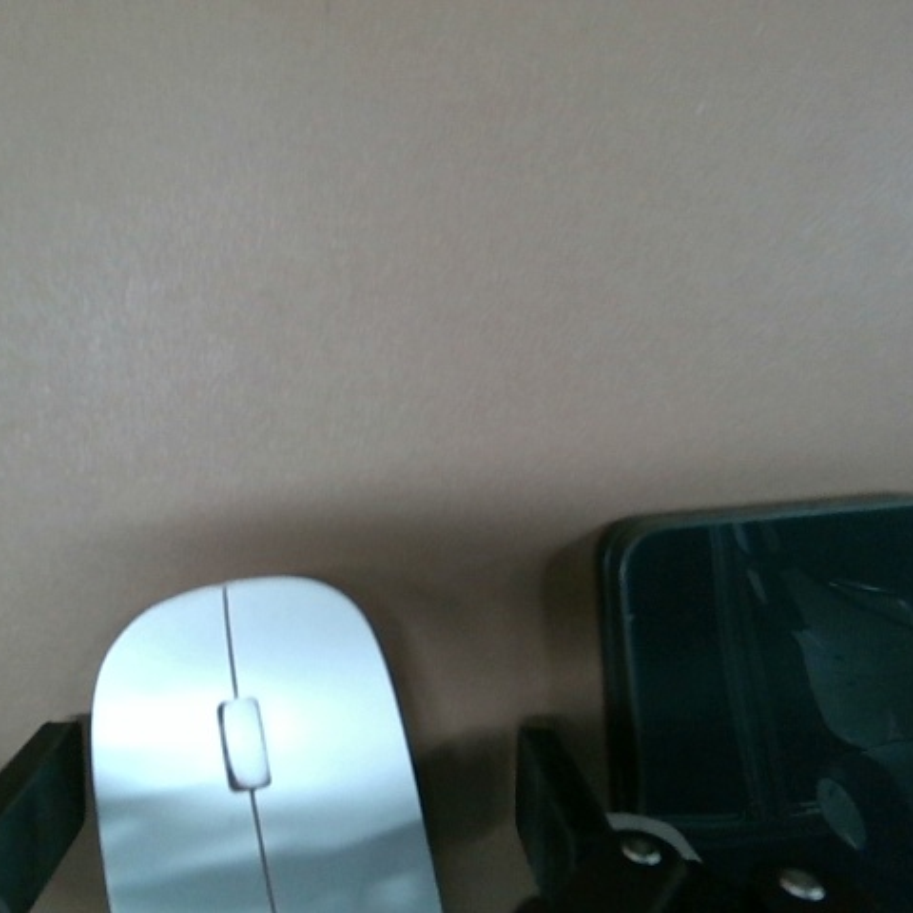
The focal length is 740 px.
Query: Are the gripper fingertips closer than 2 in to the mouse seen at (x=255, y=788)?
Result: Yes.
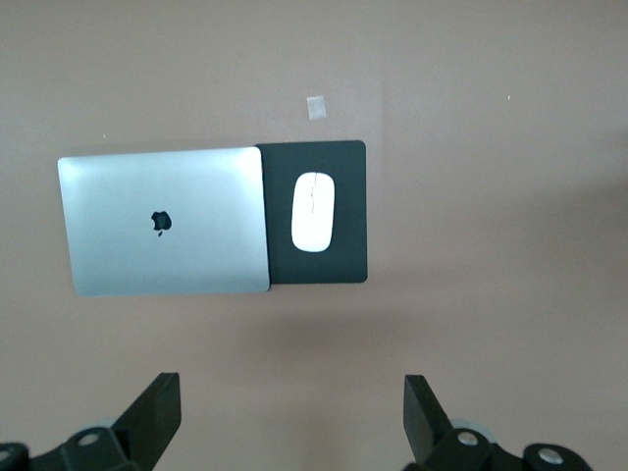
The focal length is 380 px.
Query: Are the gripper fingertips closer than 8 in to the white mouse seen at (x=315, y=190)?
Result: No.
